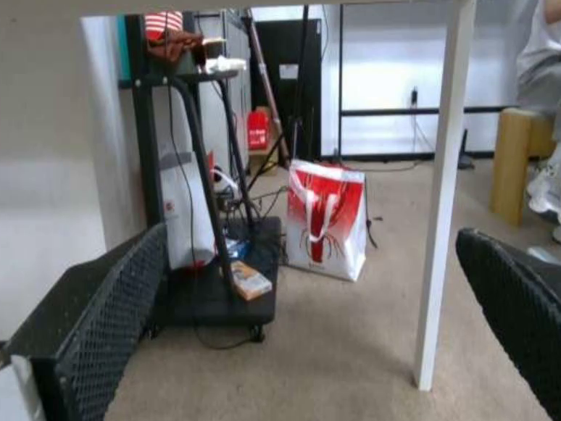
**What's nearer the camera in this picture, the black cart seen at column 214, row 277 or the wooden stool seen at column 514, row 168?**
black cart

**Is the point at column 322, row 266 at less than 2.3 metres from the camera? (Y/N)**
Y

**Estimate how far from the lens the point at column 546, row 203 is. Answer in meters. Just the number.**
1.35

**Compute the depth of the point at column 337, row 189 in camera coordinates. Answer in meters. Just the number.**
1.28

**If you stretched a string from the black cart seen at column 214, row 277 straight to the wooden stool seen at column 514, row 168, how long would it be? Answer in meters. Just the number.**
1.49

